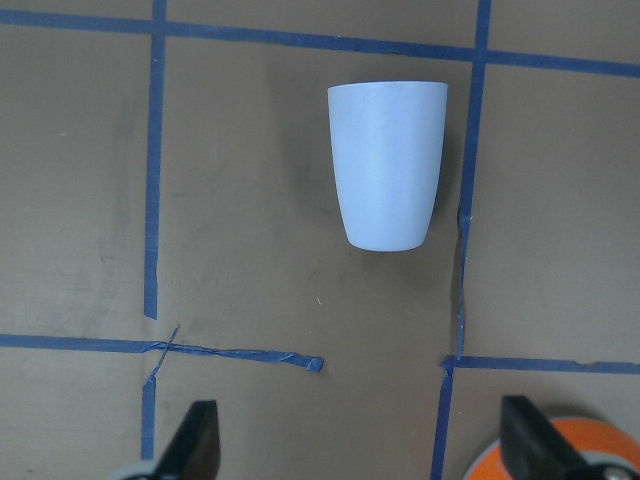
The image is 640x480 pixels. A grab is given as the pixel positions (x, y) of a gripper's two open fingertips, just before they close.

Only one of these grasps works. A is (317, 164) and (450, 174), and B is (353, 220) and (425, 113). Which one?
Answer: A

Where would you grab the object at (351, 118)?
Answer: [[321, 170], [451, 169]]

